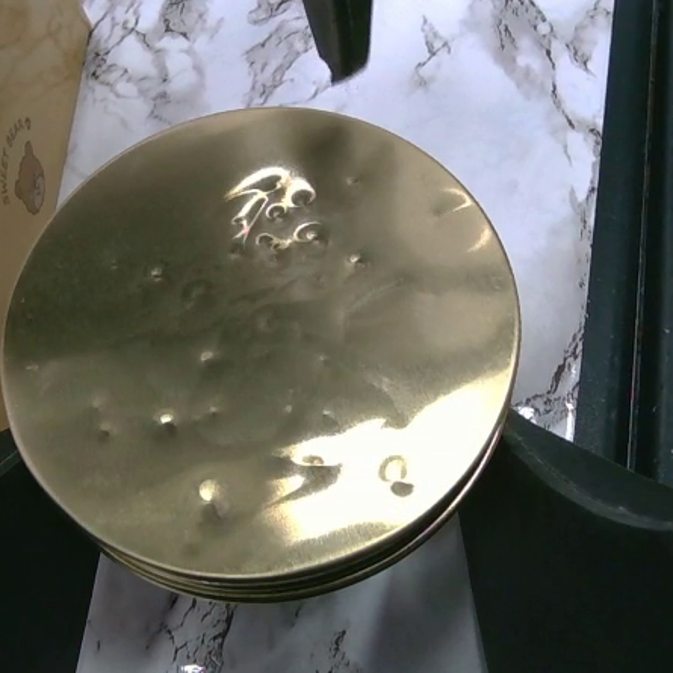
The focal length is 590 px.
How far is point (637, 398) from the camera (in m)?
0.156
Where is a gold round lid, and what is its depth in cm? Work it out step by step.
Position in the image: (260, 336)
Opposite edges: (5, 347), (517, 347)
Span in pixels = 517 − 5 = 512 px
True span ≈ 7.8 cm
Depth = focal length × true span ÷ span in pixels = 590 × 7.8 ÷ 512 = 9.0 cm
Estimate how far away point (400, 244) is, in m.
0.095
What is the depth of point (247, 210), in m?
0.099
